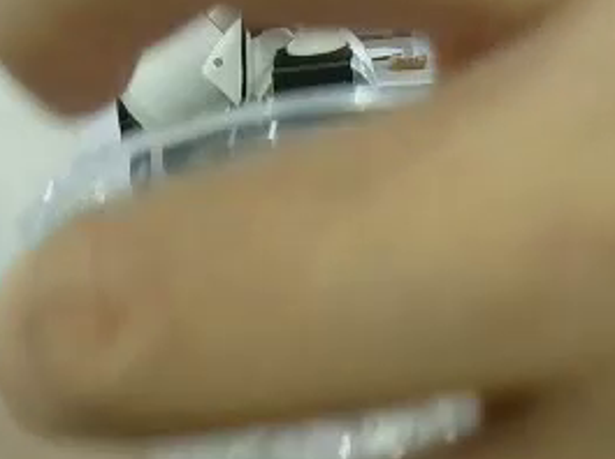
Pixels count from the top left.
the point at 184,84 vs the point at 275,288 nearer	point at 275,288
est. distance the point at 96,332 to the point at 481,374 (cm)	3
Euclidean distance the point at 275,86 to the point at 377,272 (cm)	53
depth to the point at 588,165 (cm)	5
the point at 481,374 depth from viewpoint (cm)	6
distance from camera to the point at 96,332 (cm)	6
